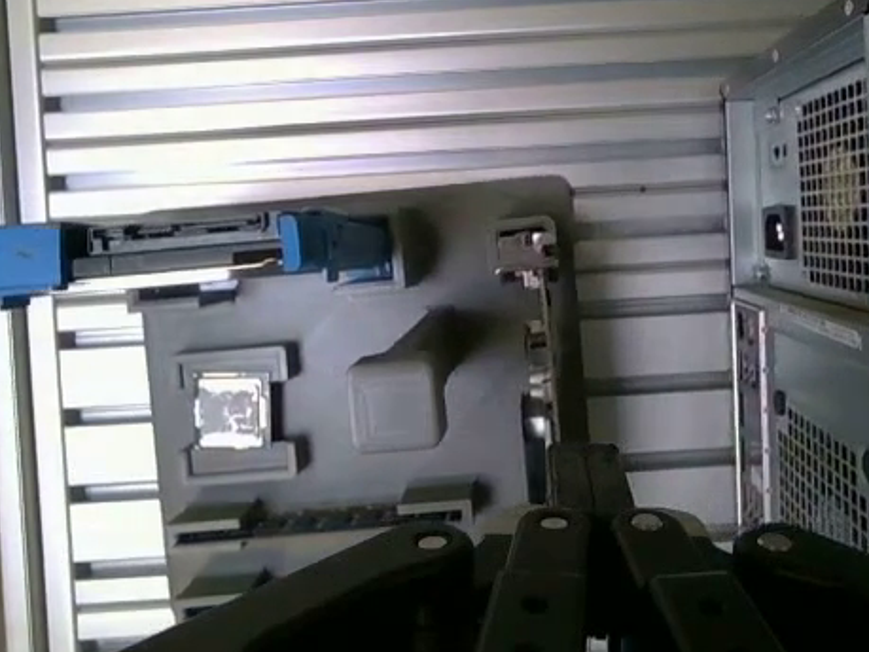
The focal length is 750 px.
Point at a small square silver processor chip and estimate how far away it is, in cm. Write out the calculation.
Position in the image: (230, 400)
Endpoints: (195, 410), (269, 410)
Size in the image = 269 - 195 = 74 px
True size ≈ 3.6 cm
Depth = focal length × true size / size in the image = 750 × 3.6 / 74 = 36.5 cm
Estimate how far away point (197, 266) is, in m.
0.224
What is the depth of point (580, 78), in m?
0.374
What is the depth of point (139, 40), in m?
0.374
